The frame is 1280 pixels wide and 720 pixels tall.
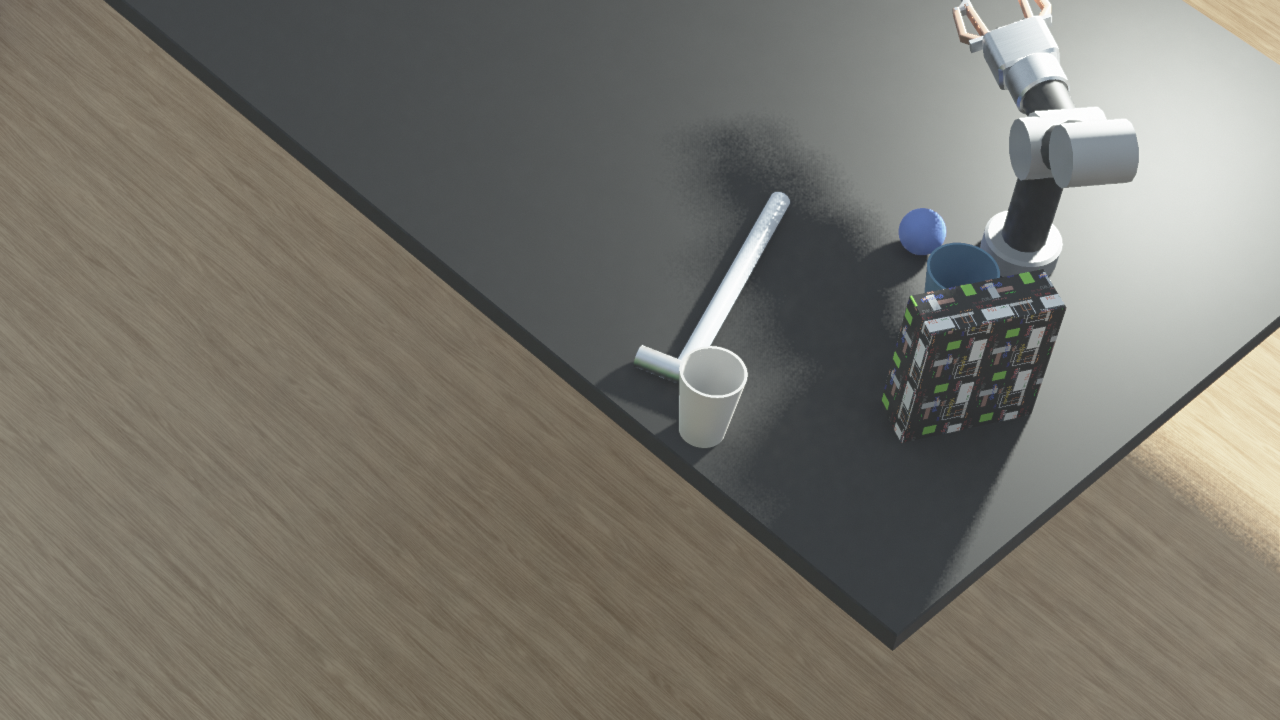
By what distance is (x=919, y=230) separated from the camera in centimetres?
339.8

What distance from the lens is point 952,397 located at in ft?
10.511

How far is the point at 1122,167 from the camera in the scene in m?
3.173

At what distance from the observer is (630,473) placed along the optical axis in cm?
432.1

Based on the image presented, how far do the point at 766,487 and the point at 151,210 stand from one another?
171.9 centimetres

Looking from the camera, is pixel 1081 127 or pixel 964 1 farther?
pixel 964 1

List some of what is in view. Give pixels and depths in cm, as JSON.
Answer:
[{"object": "hammer", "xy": [722, 295], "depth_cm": 332.3}, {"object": "cup", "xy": [709, 394], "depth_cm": 321.1}]

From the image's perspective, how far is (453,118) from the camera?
3505 millimetres

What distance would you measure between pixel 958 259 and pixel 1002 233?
12.6 centimetres

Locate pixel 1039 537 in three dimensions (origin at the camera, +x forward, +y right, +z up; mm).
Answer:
(4327, 607, -270)

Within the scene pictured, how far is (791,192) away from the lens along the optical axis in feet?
11.436

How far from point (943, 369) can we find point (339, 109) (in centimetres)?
84.4

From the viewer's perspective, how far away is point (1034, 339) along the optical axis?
10.416 feet

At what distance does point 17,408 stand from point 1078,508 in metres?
1.619

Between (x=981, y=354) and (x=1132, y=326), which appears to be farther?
(x=1132, y=326)

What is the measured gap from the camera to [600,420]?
438.4 centimetres

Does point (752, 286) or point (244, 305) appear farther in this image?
point (244, 305)

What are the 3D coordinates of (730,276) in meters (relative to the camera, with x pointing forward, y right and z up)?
(3.346, 0.106, 0.098)
